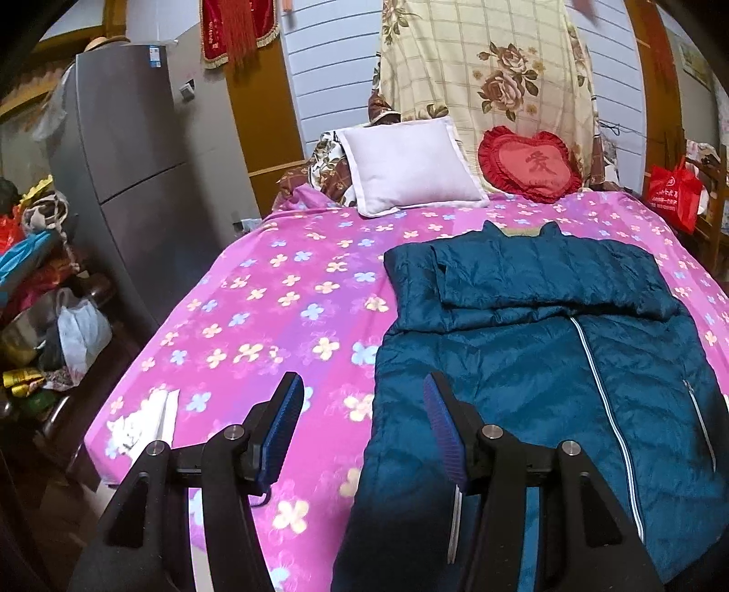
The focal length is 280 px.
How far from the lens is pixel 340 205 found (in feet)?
2.985

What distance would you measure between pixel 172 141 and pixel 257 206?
0.617 meters

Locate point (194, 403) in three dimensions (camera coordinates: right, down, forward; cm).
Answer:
(-23.7, 13.7, 32.3)

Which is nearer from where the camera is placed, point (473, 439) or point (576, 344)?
point (473, 439)

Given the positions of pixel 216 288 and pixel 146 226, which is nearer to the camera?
pixel 216 288

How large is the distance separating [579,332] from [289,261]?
1.852 feet

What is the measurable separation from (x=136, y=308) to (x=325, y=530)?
1155 mm

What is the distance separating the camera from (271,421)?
0.083m

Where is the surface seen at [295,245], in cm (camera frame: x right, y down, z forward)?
(-16.7, -14.5, 64.9)

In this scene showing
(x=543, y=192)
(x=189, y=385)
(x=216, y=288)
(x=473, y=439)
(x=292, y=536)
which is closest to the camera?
(x=473, y=439)

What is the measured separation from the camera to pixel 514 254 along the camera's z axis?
0.368m

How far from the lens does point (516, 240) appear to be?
1.283 feet

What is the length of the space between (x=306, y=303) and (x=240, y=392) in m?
0.194

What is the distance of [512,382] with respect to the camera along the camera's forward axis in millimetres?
258

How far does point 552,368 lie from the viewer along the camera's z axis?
0.256m

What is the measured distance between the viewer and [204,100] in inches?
40.55

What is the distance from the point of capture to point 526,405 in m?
0.235

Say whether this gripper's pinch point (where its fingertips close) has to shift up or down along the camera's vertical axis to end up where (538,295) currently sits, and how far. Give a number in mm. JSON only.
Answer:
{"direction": "up", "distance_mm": 47}

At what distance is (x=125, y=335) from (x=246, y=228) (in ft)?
3.176

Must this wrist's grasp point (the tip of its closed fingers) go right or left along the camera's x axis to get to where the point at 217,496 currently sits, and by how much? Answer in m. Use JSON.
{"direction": "left", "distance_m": 0.035}

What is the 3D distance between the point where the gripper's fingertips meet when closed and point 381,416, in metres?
0.144

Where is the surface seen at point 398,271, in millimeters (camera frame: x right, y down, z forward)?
(52, -52, 418)

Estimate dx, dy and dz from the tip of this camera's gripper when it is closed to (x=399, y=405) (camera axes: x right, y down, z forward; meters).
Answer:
(0.034, 0.063, 0.132)

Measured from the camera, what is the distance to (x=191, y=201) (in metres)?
1.110

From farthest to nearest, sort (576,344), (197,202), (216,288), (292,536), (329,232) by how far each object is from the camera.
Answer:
(197,202)
(329,232)
(216,288)
(576,344)
(292,536)

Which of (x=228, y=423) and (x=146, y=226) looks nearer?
(x=228, y=423)

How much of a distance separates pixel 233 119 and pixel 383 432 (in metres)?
1.521
